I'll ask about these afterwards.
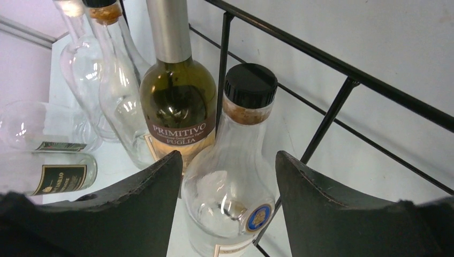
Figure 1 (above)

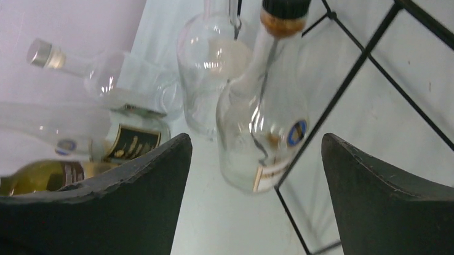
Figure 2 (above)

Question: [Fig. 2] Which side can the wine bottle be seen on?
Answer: left

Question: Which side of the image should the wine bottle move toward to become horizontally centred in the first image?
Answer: right

